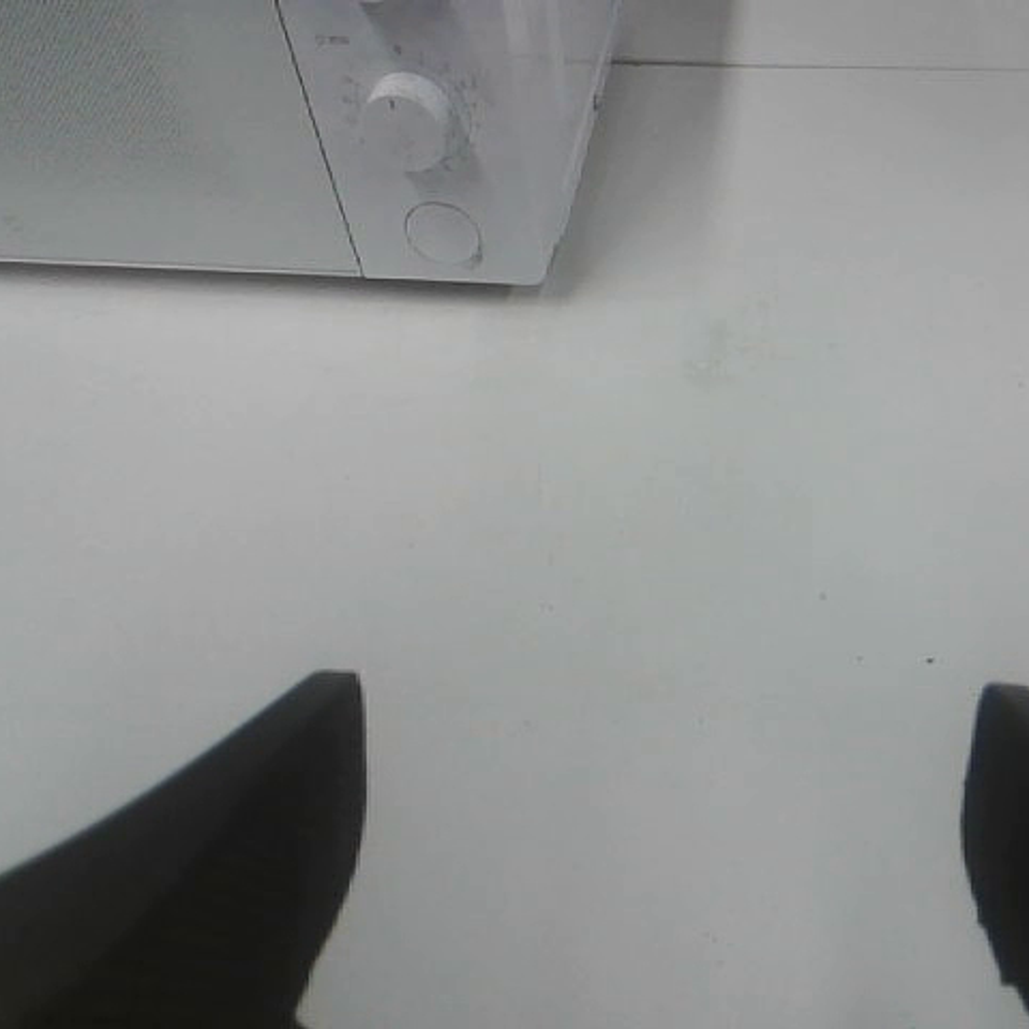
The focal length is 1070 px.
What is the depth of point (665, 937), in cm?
34.3
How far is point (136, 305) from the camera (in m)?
0.552
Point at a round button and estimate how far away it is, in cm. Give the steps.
Position in the image: (444, 234)
Endpoints: (407, 228), (479, 237)
Apparent span = √((479 − 407)² + (237 − 228)²) = 73 px
Physical span ≈ 3.4 cm
Distance = focal length × physical span ÷ apparent span = 1070 × 3.4 ÷ 73 = 49.8 cm
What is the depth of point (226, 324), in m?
0.540
